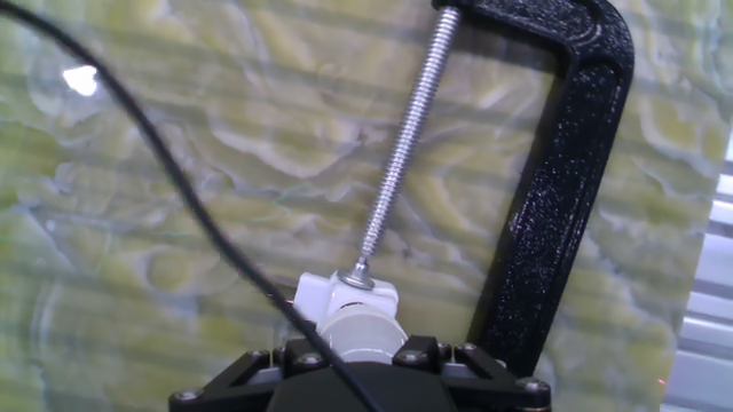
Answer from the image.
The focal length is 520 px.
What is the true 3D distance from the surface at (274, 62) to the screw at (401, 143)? I get 98 millimetres.
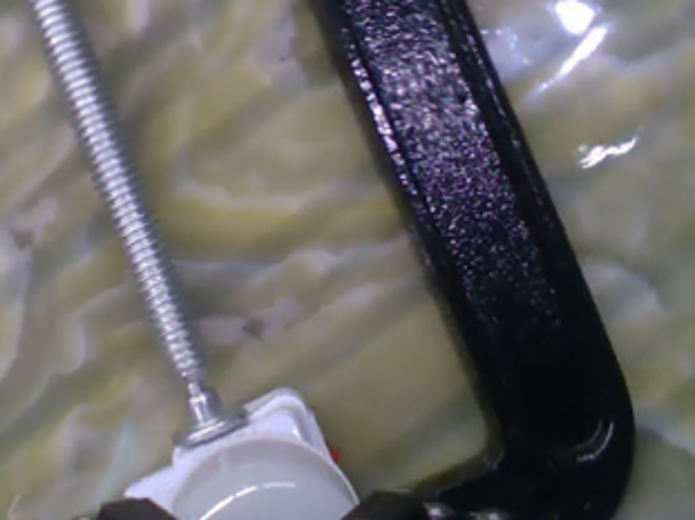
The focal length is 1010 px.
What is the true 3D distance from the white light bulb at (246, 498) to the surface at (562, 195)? I get 171 millimetres.
